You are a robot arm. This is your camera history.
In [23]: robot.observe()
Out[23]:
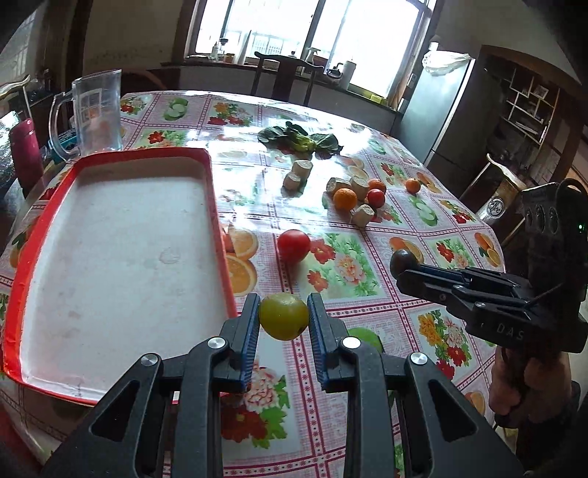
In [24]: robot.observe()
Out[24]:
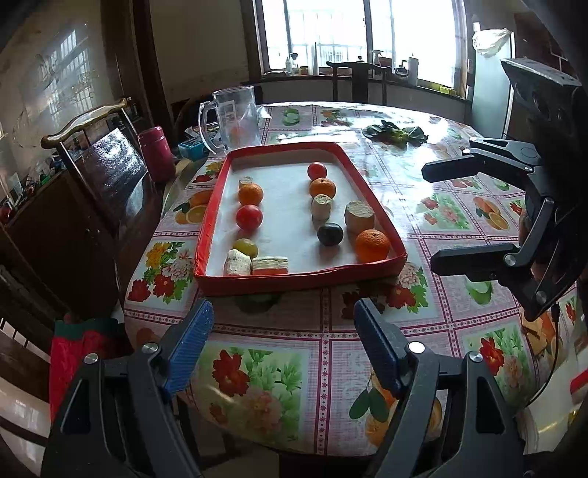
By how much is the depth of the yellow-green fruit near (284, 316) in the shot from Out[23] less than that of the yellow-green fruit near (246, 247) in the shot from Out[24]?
4.7 inches
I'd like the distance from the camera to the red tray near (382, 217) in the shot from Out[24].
9.5 inches
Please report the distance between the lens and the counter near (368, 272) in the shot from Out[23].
9.5 inches
